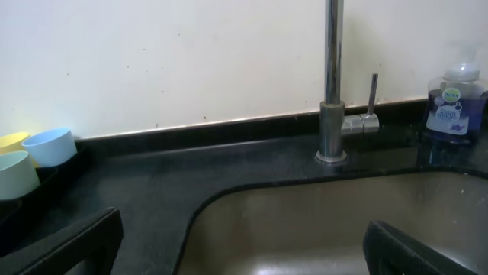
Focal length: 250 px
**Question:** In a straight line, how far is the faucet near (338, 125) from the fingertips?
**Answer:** 33.2 cm

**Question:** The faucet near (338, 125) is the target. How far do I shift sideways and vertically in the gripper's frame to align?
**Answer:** 14.3 cm to the right; 8.8 cm down

